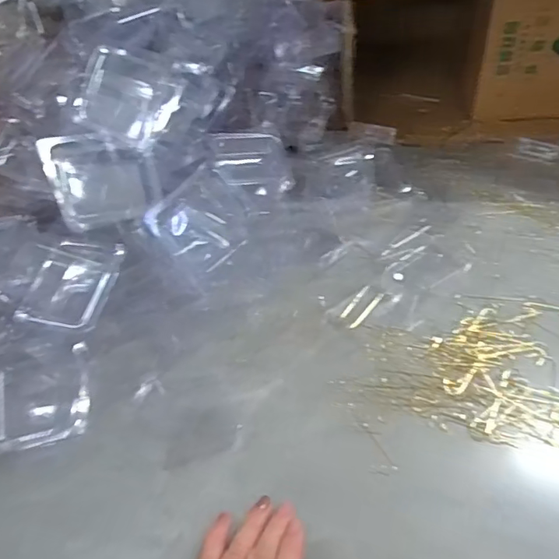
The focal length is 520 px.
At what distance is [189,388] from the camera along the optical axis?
1.553ft

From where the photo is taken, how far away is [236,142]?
57.2 cm

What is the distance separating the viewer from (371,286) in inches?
21.08

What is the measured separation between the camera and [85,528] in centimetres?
39.8

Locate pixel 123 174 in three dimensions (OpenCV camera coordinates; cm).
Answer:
(-16.7, -11.2, 52.9)

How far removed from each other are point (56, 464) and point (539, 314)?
0.45m

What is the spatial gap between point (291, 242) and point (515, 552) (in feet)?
1.05

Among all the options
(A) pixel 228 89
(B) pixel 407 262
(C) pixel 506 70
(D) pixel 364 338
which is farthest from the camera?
(C) pixel 506 70

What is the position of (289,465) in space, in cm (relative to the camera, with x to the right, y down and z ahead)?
(0.5, 14.2, 42.0)

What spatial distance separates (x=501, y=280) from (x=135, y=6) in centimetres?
47.4

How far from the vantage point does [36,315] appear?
1.496 feet

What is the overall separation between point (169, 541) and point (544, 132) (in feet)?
2.07

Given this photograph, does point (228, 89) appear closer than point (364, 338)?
No

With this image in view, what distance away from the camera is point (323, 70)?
660 millimetres

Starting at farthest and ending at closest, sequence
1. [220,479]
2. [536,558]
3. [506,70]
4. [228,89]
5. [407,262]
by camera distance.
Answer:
[506,70] > [228,89] > [407,262] > [220,479] > [536,558]

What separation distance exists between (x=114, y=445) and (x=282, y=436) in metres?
0.14

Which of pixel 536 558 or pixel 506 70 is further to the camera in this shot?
pixel 506 70

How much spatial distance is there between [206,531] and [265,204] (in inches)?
12.36

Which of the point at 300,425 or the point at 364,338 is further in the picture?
the point at 364,338

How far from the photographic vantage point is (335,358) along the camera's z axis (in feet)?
1.59

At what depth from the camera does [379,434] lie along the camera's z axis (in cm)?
43.1

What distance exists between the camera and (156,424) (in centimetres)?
44.9

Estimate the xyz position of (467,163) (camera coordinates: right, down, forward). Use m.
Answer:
(0.230, -0.148, 0.655)
